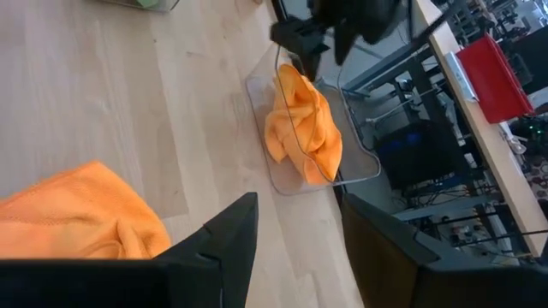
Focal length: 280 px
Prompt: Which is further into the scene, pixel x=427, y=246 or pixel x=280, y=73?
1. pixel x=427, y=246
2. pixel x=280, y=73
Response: 2. pixel x=280, y=73

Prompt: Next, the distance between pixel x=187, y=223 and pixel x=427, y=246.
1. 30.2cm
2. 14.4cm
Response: 1. 30.2cm

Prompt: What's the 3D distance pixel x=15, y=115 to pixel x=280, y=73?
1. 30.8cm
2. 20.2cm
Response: 1. 30.8cm

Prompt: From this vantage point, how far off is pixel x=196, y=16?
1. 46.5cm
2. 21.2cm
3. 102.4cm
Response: 1. 46.5cm

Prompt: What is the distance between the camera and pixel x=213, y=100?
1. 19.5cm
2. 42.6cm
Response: 2. 42.6cm

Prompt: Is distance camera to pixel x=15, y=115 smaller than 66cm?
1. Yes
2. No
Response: 1. Yes

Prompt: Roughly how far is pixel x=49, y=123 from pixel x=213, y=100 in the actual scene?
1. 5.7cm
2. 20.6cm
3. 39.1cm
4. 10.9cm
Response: 2. 20.6cm

